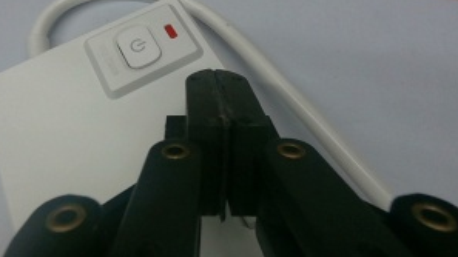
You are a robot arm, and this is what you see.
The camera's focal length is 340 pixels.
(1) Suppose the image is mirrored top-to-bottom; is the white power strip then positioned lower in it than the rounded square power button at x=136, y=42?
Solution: no
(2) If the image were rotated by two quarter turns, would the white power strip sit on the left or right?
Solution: right
